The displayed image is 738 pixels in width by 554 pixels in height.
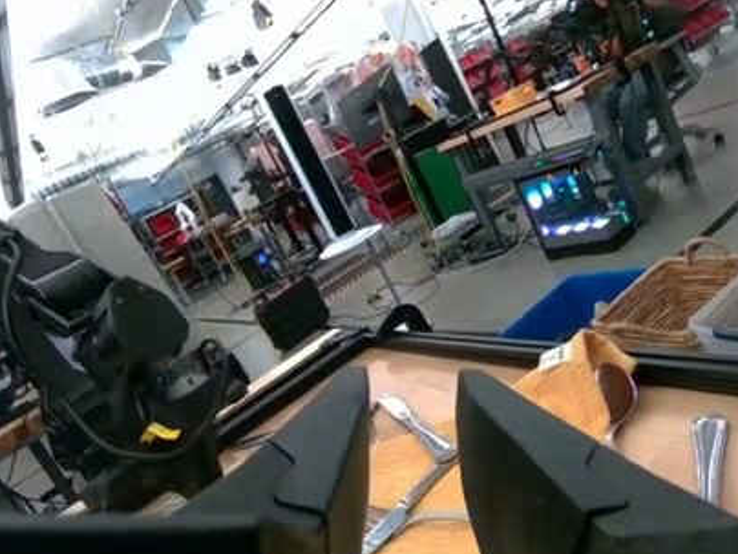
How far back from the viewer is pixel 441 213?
4617 mm

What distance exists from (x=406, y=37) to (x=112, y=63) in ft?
8.36

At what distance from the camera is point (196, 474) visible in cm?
55.4

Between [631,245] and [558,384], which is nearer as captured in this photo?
[558,384]

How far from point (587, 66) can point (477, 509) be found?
12.713ft

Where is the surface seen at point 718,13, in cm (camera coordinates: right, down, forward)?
(315.6, -237.0, 544.4)

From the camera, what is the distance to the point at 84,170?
5146mm

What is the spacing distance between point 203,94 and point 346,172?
1549mm

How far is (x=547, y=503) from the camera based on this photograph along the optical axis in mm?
68

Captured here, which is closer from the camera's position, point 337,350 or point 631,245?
point 337,350

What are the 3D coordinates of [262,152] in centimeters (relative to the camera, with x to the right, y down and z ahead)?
(-100.2, -116.0, 558.8)

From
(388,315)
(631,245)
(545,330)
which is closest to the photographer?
(388,315)

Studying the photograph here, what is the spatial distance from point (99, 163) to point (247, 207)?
1332 millimetres

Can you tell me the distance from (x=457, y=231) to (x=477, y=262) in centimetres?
31.4

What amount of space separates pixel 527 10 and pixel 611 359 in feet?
14.24

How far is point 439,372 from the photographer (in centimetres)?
65.2

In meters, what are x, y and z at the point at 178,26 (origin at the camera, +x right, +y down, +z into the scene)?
(-1.703, -2.231, 5.316)

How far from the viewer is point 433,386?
62.4 centimetres

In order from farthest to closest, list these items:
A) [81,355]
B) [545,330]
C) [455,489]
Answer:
[545,330] → [81,355] → [455,489]

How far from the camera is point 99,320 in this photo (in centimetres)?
50.1

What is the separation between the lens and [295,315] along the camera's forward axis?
3.63 meters

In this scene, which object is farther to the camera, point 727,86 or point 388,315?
point 727,86

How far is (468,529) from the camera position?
1.262ft
